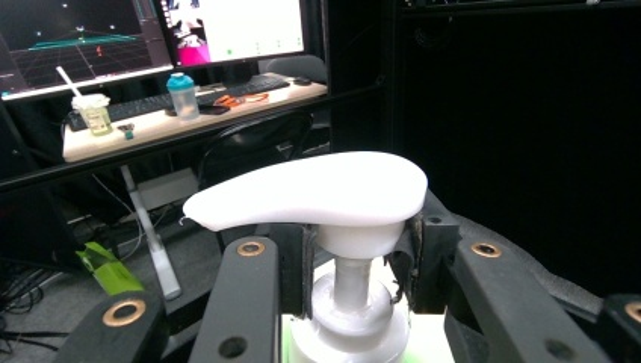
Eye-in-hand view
(1) Depth reading at the spot at x=170, y=105 (feet)? Digits only.
Solution: 4.3
(2) Tell me the distance between the camera and the spot at x=97, y=112. (Unit: feet) Digits only.
Solution: 3.5
(3) I need to know if the spot at x=560, y=248 is closer than 5.7 feet to the camera. True or false?
Solution: true
(4) Tell me the distance between the camera and the spot at x=458, y=121. (Unit: feet) Digits only.
Solution: 4.3
(5) depth of the spot at x=198, y=96
(Unit: feet) Digits only.
Solution: 4.6
(6) For this image, determine the depth of the spot at x=337, y=29. (Unit: feet) Digits only.
Solution: 4.0
(7) Compute the depth of the spot at x=23, y=298 in camera coordinates. (Unit: feet) Digits only.
Solution: 4.8
